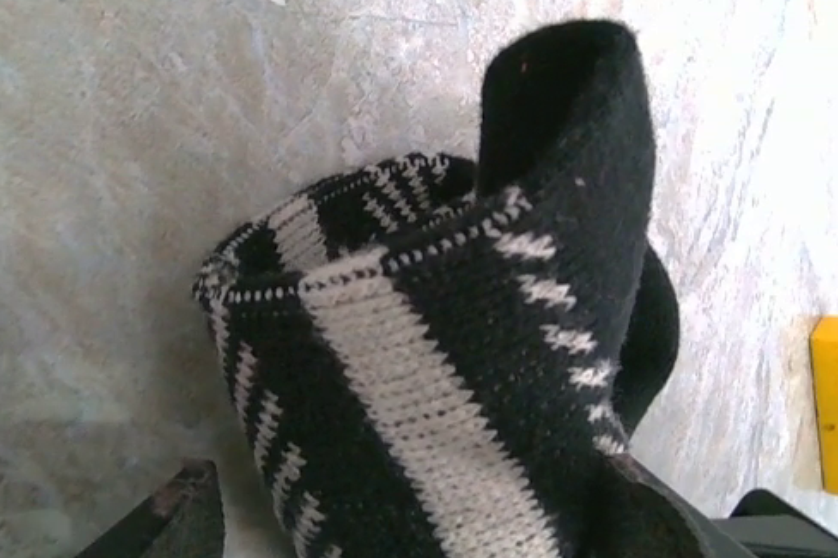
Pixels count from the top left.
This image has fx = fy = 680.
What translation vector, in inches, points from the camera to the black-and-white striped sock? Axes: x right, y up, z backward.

(0.1, -0.3, -2.7)

